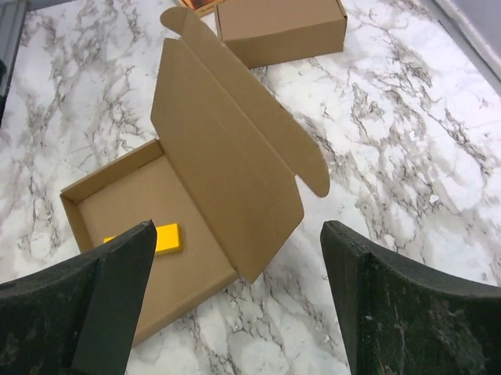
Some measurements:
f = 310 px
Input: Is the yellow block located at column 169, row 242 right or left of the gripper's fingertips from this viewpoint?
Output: Left
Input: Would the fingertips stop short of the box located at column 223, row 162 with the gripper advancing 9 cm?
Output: Yep
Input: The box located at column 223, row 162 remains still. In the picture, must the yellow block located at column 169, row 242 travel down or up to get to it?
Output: Up
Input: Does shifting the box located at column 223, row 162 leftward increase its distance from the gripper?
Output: Yep
